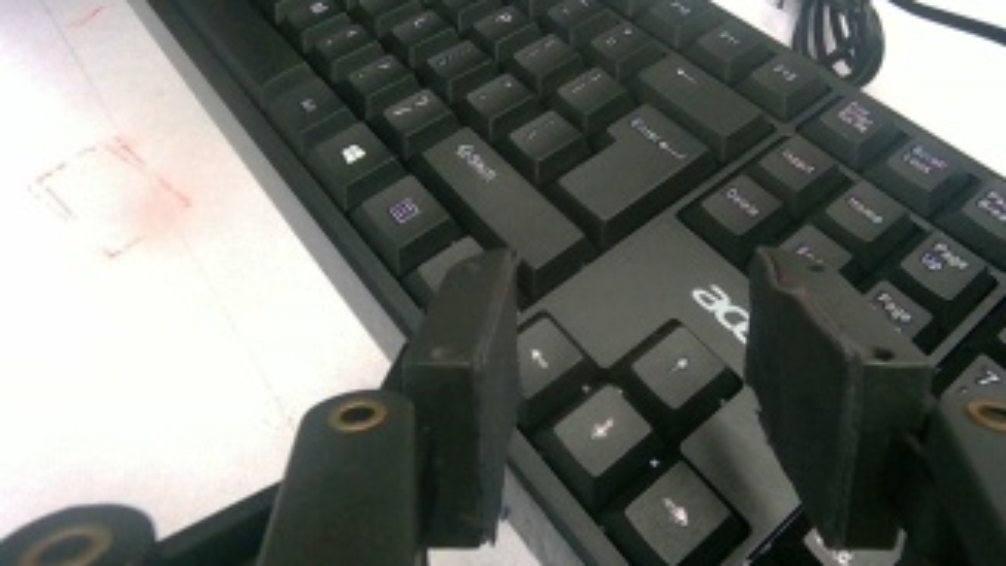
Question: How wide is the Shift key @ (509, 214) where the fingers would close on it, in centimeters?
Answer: 1.7cm

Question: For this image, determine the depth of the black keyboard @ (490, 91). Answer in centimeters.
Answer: 17.2cm

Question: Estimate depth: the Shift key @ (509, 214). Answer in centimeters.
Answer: 15.0cm

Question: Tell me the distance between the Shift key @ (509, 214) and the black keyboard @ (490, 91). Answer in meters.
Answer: 0.041m

